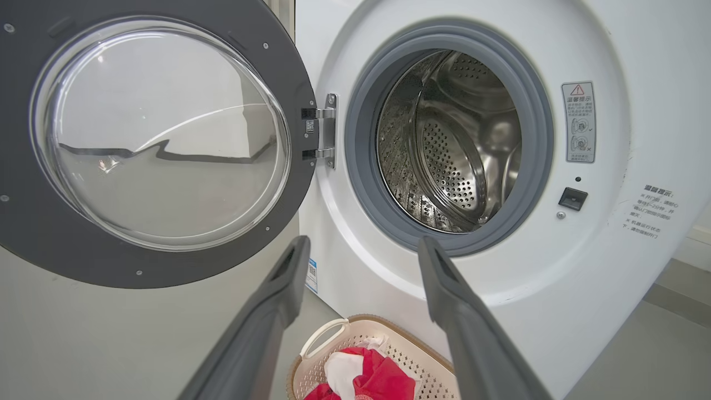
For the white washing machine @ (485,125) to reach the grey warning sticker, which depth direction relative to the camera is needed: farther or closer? closer
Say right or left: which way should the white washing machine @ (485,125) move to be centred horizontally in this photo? left
